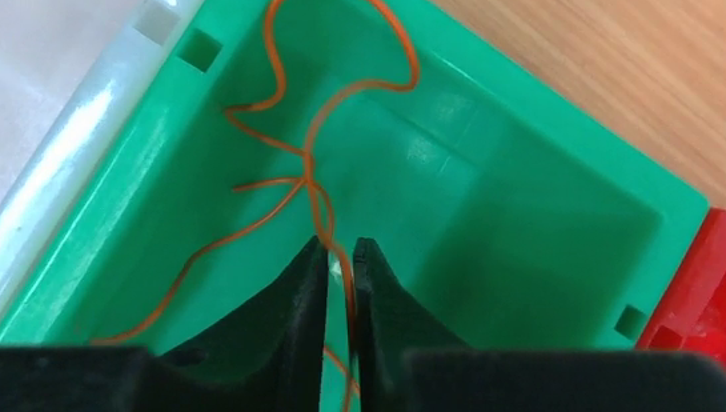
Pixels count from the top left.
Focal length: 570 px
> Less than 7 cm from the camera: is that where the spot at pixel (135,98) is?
No.
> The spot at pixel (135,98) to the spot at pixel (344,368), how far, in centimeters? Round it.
That's roughly 12 cm.
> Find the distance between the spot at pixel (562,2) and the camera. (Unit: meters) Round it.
About 0.20 m from the camera.
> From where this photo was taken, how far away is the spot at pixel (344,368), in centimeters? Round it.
20 cm.
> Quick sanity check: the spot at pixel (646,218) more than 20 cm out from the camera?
No.
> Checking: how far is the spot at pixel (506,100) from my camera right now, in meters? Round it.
I'd estimate 0.12 m.
